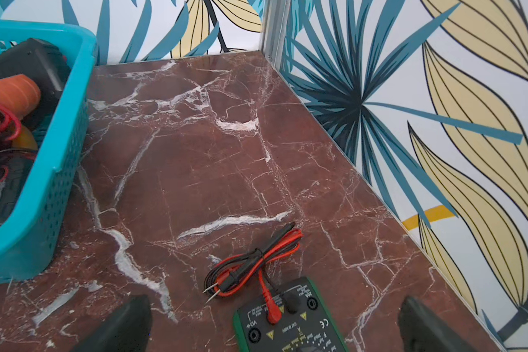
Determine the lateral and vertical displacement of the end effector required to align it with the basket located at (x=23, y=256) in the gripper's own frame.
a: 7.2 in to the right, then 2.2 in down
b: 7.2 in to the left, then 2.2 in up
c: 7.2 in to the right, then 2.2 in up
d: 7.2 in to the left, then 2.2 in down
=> d: 7.2 in to the left, then 2.2 in down
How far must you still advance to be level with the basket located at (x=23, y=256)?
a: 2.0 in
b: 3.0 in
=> b: 3.0 in
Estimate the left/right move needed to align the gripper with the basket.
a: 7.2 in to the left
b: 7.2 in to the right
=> a: 7.2 in to the left
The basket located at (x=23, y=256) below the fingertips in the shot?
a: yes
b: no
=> b: no
